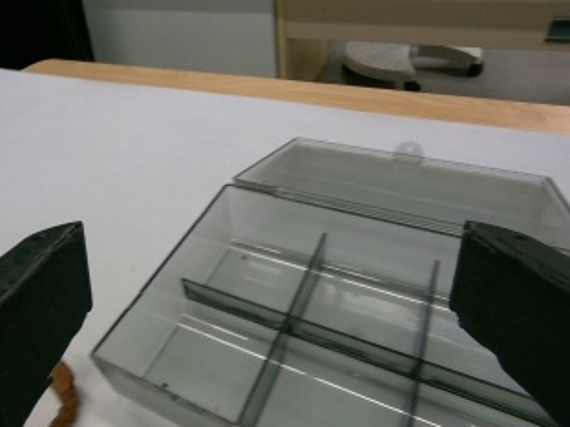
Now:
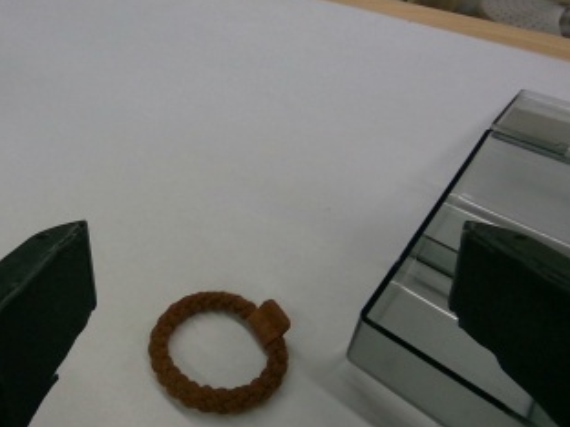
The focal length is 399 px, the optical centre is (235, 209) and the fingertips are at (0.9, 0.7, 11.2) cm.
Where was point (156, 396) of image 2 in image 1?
out of view
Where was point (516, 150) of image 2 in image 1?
[247, 195]
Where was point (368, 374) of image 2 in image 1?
[142, 406]
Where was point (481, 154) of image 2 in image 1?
[221, 202]
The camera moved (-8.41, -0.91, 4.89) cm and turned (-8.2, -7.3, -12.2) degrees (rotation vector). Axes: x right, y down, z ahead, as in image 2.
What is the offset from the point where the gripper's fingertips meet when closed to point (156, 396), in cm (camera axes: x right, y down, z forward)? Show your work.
In image 1: out of view, so can't triangulate
Depth by eye ~ 15.1 cm
Right of the camera = (x - centre x) * depth / focal length = (156 - 235) * 15.1 / 399 = -3.0 cm
Down from the camera = (y - centre y) * depth / focal length = (396 - 209) * 15.1 / 399 = 7.1 cm
Offset = (right, down, depth) - fingertips = (-3.0, 7.1, 15.1) - (0.9, 0.7, 11.2) = (-3.9, 6.4, 3.9) cm
Would the fingertips close on that exact spot? no
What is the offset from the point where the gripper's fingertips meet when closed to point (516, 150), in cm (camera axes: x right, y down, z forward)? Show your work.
In image 1: (247, 195)
Lens distortion: small
Corrected for the turn = (247, 195) rotated by (8.2, 7.3, 12.2) degrees = (308, 145)
Parallax in x = 308 - 516 = -208 px
Pixels from centre = 308 - 235 = 73 px
Depth = (focal length * move right - pixels from centre * move ahead) / parallax = (399 * (-8.41) - 73 * 4.89) / (-208) = (-3355.59 - 356.97) / (-208) = -3712.56 / (-208) = 17.8 cm
Right of the camera ~ 12.7 cm
Down from the camera ~ -2.7 cm
Offset = (right, down, depth) - fingertips = (12.7, -2.7, 17.8) - (0.9, 0.7, 11.2) = (11.8, -3.4, 6.6) cm
Would the fingertips close on that exact spot? no
